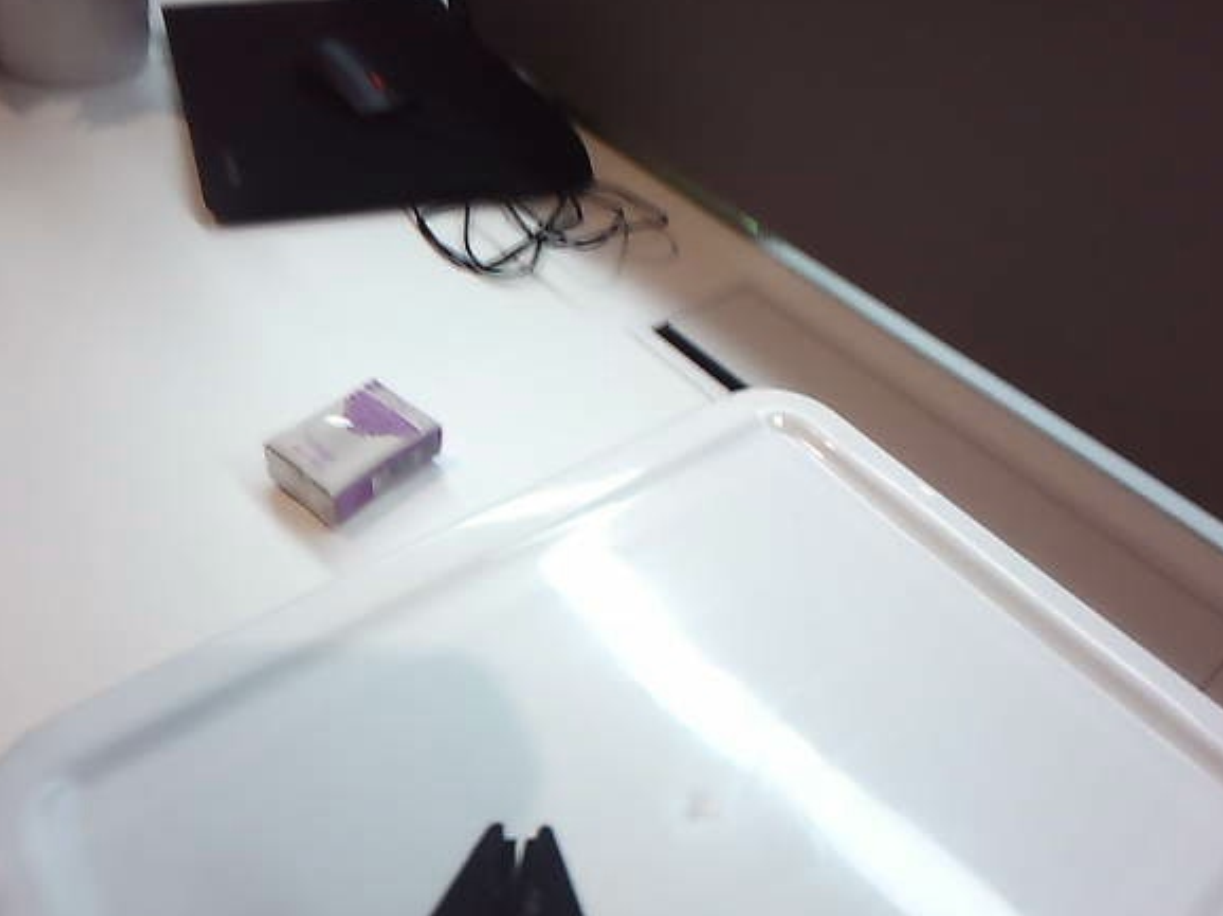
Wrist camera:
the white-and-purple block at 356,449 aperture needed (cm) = 5.3
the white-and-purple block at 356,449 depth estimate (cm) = 49.1
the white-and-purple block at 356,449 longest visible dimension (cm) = 7.8
